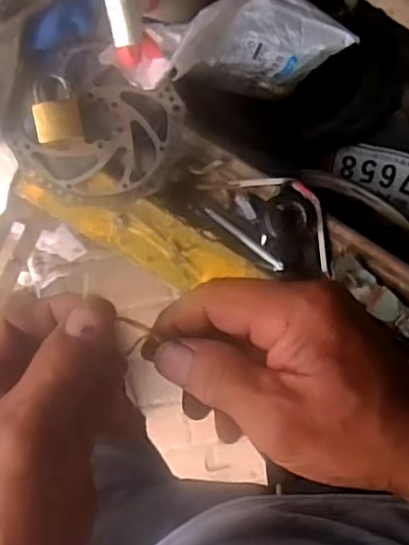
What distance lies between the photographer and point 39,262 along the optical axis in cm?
118.4

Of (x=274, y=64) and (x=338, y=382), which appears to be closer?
(x=338, y=382)

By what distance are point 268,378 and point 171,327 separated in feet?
0.17

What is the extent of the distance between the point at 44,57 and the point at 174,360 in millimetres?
372

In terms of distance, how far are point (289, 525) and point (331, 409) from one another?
138 millimetres

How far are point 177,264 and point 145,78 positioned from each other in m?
0.16

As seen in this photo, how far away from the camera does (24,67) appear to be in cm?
54.5

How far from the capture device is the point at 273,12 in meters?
0.62

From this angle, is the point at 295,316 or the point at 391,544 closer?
the point at 295,316

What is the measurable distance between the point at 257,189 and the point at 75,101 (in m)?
0.18

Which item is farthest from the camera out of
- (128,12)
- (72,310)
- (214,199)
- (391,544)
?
(214,199)

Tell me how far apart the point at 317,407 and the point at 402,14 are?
1.389 ft

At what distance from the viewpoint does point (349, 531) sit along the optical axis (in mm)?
341

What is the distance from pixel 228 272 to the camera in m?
0.56

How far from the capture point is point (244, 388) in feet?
0.83

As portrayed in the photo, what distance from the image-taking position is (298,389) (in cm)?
24.2

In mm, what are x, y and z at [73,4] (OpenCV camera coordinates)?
(-109, -223, 551)

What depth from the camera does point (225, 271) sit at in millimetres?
558

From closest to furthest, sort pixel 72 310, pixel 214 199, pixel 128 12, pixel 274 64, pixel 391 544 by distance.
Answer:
pixel 72 310 → pixel 391 544 → pixel 128 12 → pixel 214 199 → pixel 274 64

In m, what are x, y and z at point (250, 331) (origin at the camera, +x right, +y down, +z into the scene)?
(0.020, 0.025, 0.263)

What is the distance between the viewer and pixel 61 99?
553mm

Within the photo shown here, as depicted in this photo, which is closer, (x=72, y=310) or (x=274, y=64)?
(x=72, y=310)

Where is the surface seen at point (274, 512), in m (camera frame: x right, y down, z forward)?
(0.040, 0.139, 0.351)
